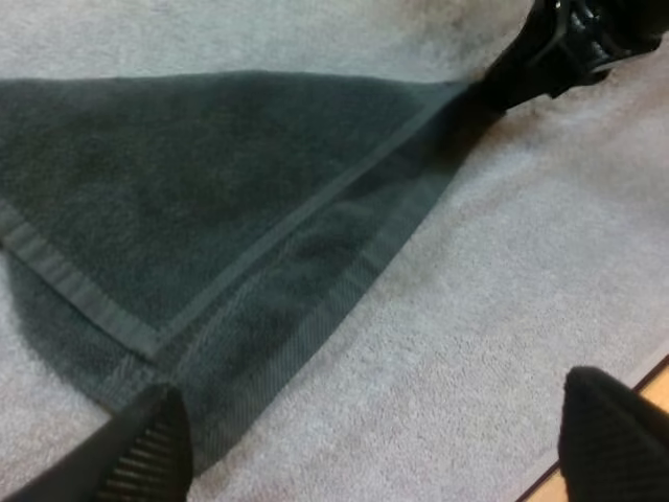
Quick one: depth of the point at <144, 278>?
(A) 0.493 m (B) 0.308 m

(B)

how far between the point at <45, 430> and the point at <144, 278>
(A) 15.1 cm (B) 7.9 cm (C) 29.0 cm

(B)

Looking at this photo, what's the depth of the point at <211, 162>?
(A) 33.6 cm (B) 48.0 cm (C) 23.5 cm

(A)

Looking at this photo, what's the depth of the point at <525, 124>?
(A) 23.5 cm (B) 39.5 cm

(B)

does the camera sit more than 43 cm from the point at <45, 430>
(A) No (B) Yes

(A)

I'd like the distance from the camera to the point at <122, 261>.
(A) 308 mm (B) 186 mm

(A)

